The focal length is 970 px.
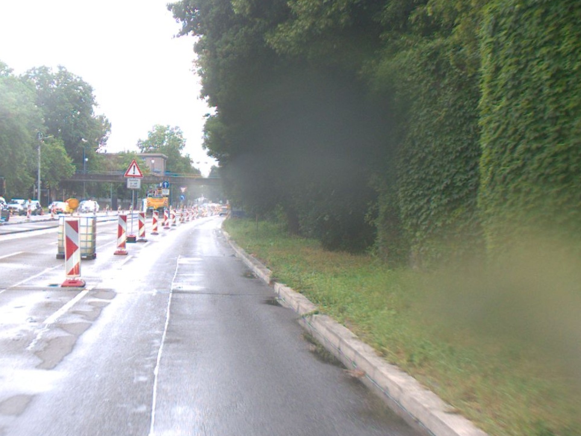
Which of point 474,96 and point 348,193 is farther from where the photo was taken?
point 348,193

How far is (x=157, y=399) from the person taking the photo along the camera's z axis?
764cm

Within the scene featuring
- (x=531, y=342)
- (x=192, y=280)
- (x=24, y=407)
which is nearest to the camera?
(x=24, y=407)

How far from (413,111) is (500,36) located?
4.05 metres

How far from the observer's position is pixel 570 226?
13.6 meters

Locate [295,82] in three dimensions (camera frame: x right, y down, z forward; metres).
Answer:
(0.14, -3.94, 29.69)

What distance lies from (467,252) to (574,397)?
37.2 ft

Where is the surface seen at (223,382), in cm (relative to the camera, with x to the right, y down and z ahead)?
(-59, 136, 842)

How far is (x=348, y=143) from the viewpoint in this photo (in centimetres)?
2635

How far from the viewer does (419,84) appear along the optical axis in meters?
19.0

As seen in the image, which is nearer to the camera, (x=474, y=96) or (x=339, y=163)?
(x=474, y=96)

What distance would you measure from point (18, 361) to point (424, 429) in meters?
4.07

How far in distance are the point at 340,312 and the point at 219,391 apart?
4609 mm

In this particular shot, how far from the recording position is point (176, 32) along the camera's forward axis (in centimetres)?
2971

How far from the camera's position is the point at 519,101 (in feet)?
47.6

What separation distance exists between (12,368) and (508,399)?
175 inches

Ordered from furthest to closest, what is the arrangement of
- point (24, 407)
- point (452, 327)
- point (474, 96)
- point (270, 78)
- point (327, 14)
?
point (270, 78)
point (327, 14)
point (474, 96)
point (452, 327)
point (24, 407)

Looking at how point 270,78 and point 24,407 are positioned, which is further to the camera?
point 270,78

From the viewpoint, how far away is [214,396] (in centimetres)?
781

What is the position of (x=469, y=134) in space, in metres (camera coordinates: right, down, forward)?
(3.26, -1.46, 18.07)

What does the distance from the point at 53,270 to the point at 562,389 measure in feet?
51.2

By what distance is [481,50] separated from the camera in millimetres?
16602

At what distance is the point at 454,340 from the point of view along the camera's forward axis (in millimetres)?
9650
